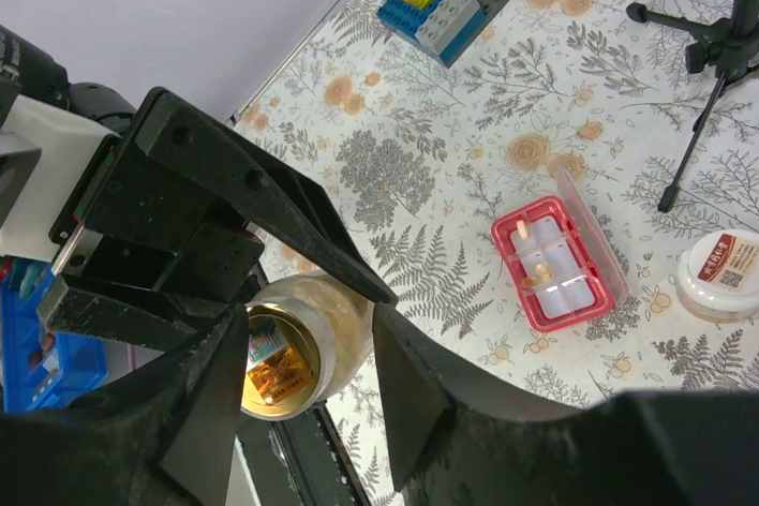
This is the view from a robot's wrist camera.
Question: Left or right of the gripper: the bottle located at column 720, row 265?
Answer: right

Question: left or right of the gripper, the tripod located at column 724, row 49?
Answer: right

Question: How far does the hand have to reach forward to get level with the tripod located at column 724, row 49? Give it in inches. Just the number.
Answer: 9.3

